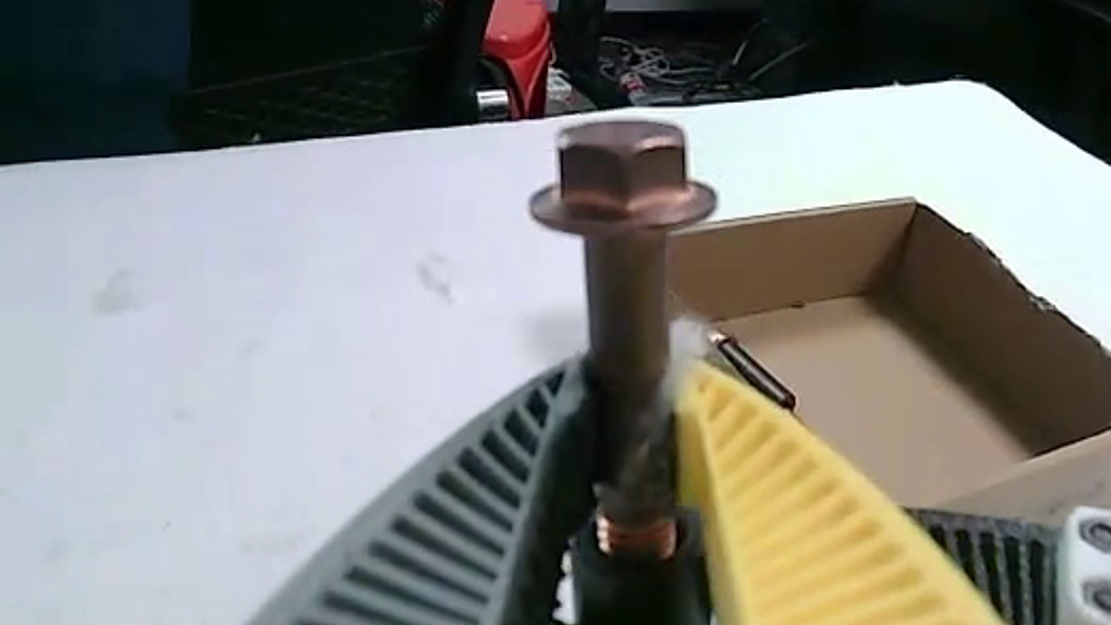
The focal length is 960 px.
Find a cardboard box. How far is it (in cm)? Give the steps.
Location: (1069, 344)
Edges: (752, 218), (1098, 502)
Size in pixels = sqrt((1098 - 752)**2 + (502 - 218)**2) = 448 px
Actual size ~ 15.2 cm
Distance from the camera = focal length * actual size / size in pixels = 960 * 15.2 / 448 = 32.6 cm
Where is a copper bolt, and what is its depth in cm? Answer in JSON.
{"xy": [621, 214], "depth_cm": 10.9}
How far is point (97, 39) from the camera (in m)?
0.383
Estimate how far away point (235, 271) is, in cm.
34.0
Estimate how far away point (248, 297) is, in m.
0.331
